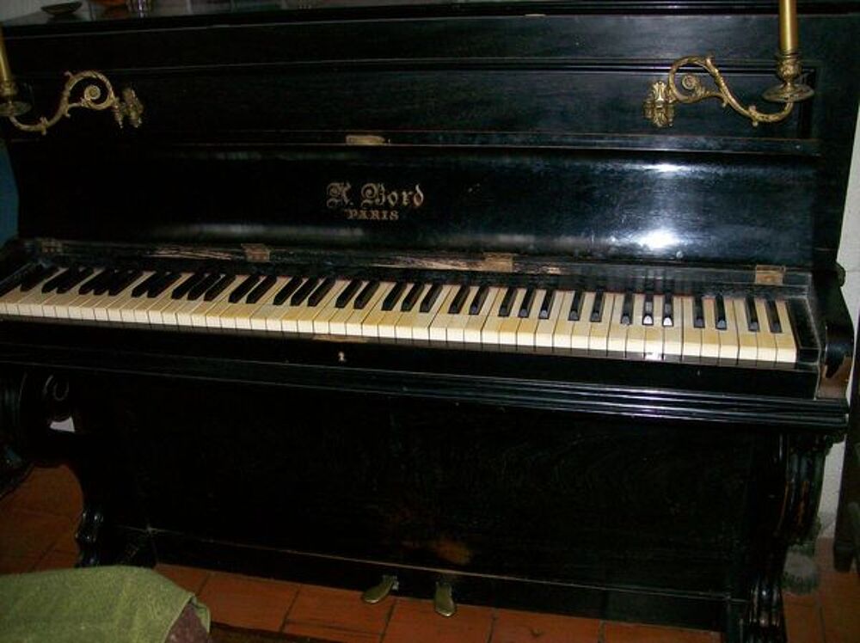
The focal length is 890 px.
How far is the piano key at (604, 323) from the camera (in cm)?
120.3
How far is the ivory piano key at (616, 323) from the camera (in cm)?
119.8
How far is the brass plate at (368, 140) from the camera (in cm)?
131.4
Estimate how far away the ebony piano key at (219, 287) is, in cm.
134.5
